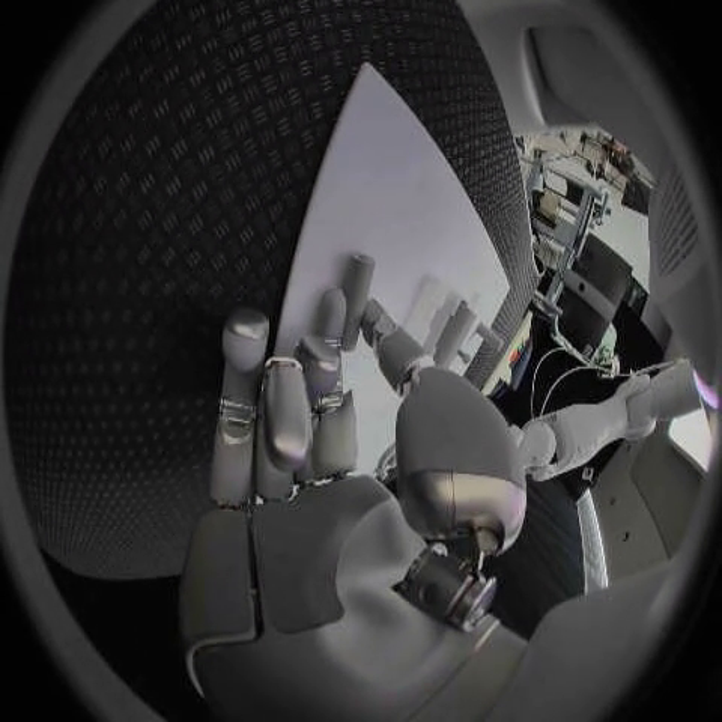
Is the spot at [387, 420] less than 0.12 metres away from where the picture was taken?
[A] Yes
[B] No
=> B
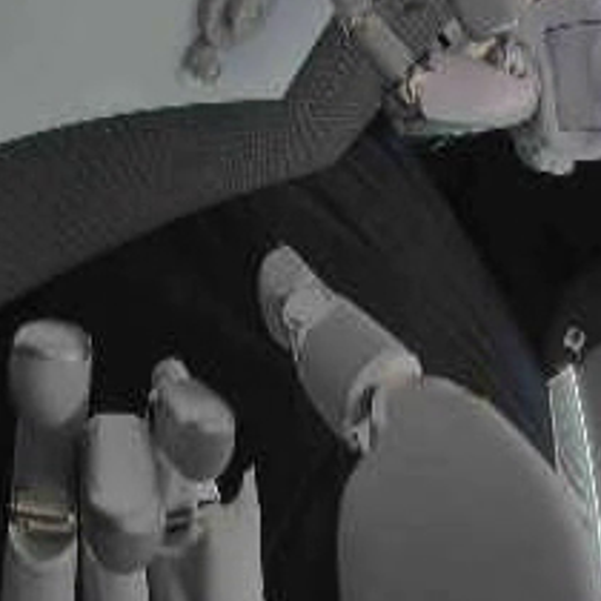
Is the spot at [107, 173] less than 0.4 metres away from where the picture was taken?
[A] Yes
[B] No
=> A
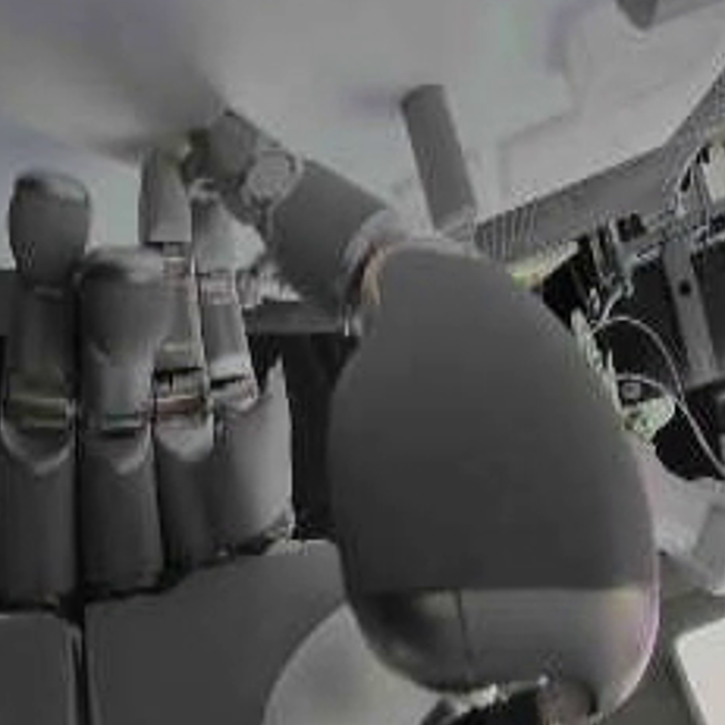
Is the spot at [522, 214] less than 0.2 metres away from where the picture was taken?
[A] No
[B] Yes
=> A
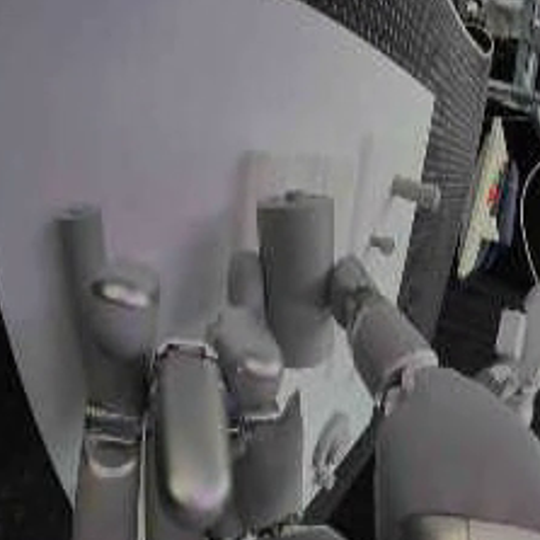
Is the spot at [432, 146] less than 0.2 metres away from where the picture was taken?
[A] Yes
[B] No
=> B
